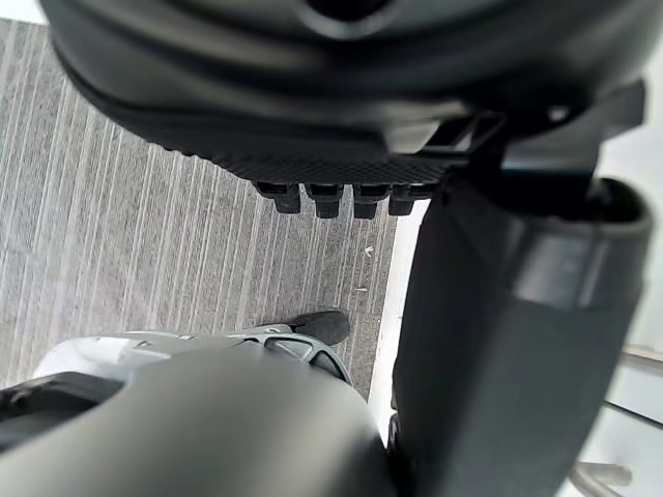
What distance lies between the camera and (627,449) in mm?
196

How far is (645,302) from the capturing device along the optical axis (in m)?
0.206

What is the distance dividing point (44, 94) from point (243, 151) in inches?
30.17

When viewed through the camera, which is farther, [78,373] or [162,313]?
[162,313]

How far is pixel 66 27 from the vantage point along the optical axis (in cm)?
4.2

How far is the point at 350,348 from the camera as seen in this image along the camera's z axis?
600mm

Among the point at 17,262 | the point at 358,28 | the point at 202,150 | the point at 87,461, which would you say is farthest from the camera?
the point at 17,262

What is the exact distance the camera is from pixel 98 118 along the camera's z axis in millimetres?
543

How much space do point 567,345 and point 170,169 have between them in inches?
25.61

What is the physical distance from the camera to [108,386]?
6.11 inches

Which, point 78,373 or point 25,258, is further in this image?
point 25,258

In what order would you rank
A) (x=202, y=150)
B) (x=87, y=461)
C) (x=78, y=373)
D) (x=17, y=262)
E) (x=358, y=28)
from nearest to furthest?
(x=358, y=28), (x=202, y=150), (x=87, y=461), (x=78, y=373), (x=17, y=262)

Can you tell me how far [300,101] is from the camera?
47 millimetres

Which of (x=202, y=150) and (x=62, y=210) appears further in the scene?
(x=62, y=210)

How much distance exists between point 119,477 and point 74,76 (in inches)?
4.67

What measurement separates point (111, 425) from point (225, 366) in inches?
2.15

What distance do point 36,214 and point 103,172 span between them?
0.139 meters

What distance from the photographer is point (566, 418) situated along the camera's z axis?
49 mm

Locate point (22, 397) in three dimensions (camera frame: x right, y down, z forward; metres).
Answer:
(-0.152, 0.062, 0.139)

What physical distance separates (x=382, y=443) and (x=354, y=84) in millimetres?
92

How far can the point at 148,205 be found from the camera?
1.821ft

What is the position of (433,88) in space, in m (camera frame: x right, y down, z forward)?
(0.012, -0.025, 0.044)

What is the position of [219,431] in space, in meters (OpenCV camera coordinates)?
(-0.053, 0.069, 0.127)
